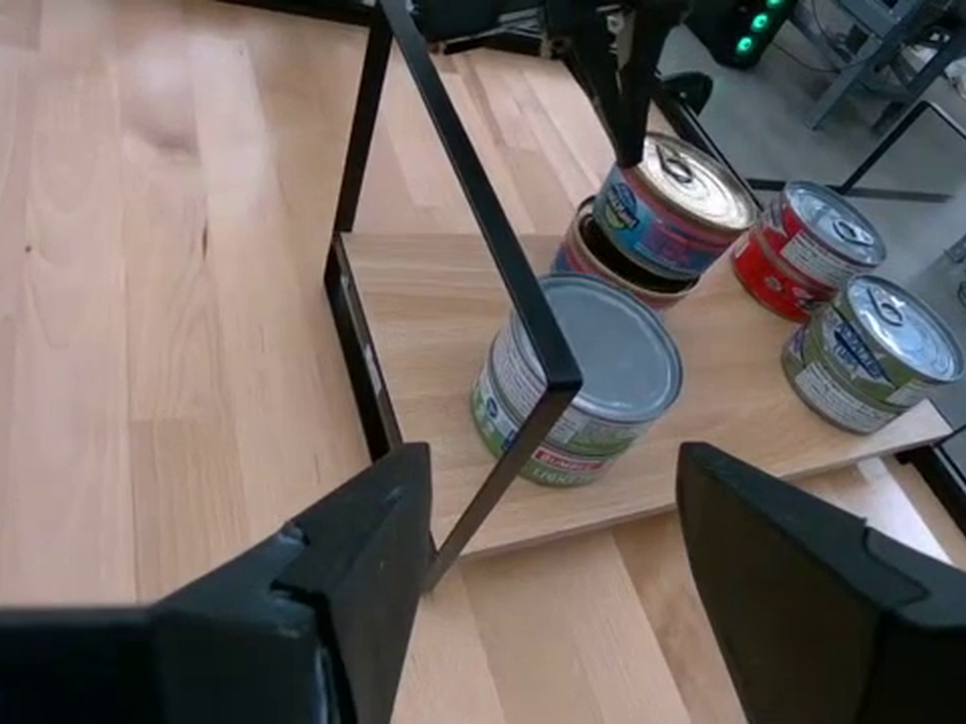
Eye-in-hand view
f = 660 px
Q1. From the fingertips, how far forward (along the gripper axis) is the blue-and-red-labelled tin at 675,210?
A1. 249 millimetres

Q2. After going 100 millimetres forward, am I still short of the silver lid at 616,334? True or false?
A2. True

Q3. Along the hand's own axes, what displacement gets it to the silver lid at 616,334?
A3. Right by 43 millimetres, down by 42 millimetres, forward by 196 millimetres

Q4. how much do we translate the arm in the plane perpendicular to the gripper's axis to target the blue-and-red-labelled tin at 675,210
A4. Right by 79 millimetres, up by 8 millimetres

